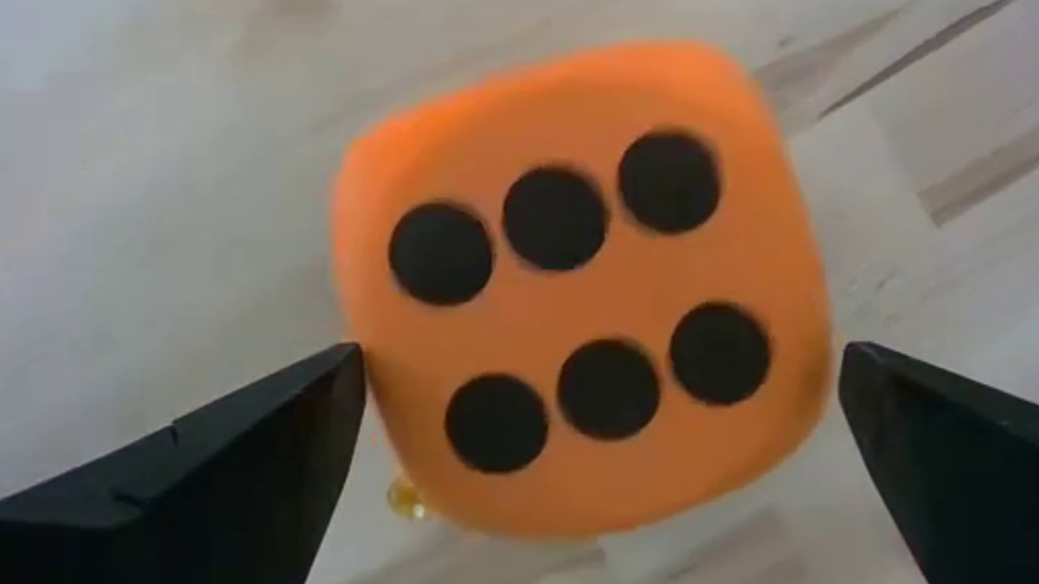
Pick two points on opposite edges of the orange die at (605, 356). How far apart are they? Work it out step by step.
Physical span ≈ 7.6 cm
Edge pixels: (513, 70), (657, 518)
Span in the image = √((657 − 513)² + (518 − 70)²) = 471 px
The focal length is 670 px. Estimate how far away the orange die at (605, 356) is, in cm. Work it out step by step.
Distance = focal length × physical span / span in the image = 670 × 7.6 / 471 = 10.8 cm
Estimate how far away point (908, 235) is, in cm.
18.7
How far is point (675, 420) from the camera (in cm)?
10.7
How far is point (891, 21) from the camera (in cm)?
18.2
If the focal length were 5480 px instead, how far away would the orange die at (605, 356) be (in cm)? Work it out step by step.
Distance = focal length × physical span / span in the image = 5480 × 7.6 / 471 = 88.4 cm
